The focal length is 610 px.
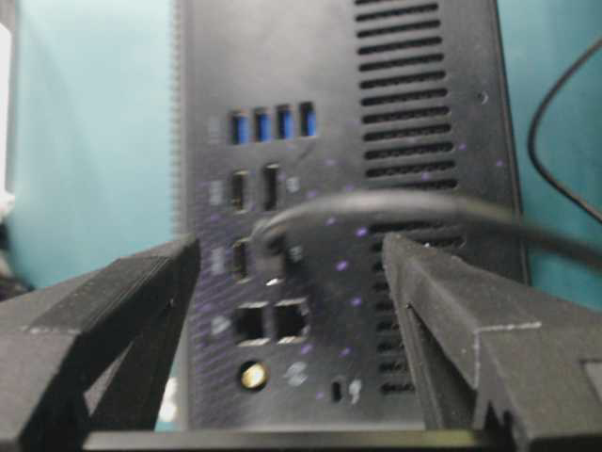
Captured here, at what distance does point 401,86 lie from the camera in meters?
0.215

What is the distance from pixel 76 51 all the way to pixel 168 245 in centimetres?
38.8

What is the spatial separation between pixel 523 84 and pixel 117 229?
295mm

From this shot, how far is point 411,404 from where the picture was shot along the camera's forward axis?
19.9 cm

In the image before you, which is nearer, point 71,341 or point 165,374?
point 71,341

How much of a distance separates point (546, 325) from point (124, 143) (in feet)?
1.317

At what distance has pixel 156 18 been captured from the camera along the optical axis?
0.458 meters

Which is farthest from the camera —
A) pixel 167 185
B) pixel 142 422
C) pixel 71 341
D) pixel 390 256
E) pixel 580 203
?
pixel 167 185

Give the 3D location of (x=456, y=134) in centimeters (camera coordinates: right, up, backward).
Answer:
(5.5, 3.5, -20.9)

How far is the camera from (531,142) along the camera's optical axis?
387 mm

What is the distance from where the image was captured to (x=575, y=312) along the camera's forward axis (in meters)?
0.094

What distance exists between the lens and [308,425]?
20.5 centimetres

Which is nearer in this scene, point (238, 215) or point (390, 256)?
point (390, 256)

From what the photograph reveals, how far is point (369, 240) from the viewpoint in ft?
0.686

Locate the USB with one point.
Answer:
[273, 246]

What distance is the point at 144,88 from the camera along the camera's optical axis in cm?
45.0

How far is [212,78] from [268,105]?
0.081ft

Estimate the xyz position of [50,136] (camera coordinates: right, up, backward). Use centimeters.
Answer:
(-18.7, 7.5, -46.3)
